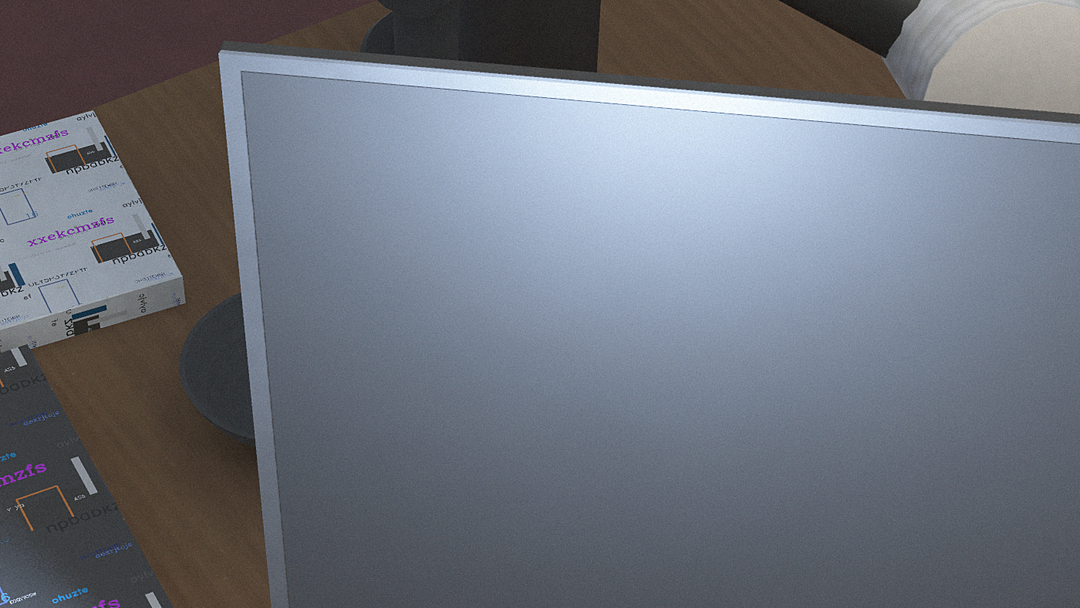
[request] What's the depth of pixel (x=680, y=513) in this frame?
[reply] About 1.5 m
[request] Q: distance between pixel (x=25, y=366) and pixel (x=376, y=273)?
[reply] About 0.5 m
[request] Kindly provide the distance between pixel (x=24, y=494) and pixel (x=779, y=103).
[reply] About 0.6 m
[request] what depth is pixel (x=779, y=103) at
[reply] About 1.4 m
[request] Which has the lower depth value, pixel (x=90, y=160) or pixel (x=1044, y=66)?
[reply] Pixel (x=1044, y=66)
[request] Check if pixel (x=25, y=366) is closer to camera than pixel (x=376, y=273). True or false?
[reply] False
